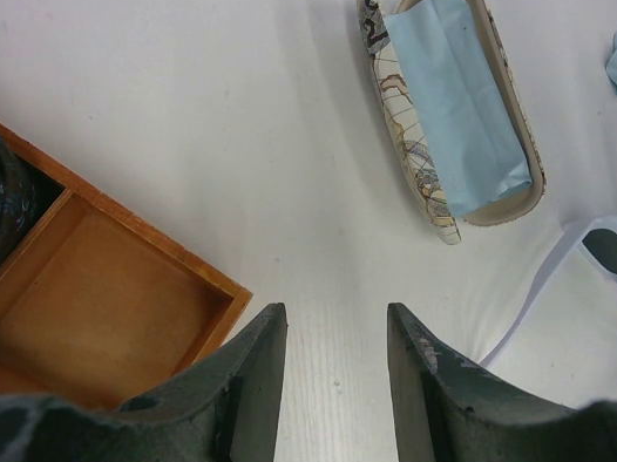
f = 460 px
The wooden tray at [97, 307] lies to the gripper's left.
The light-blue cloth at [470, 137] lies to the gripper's right.
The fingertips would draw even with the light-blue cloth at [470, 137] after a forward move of 163 mm.
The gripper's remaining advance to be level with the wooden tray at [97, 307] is 45 mm.
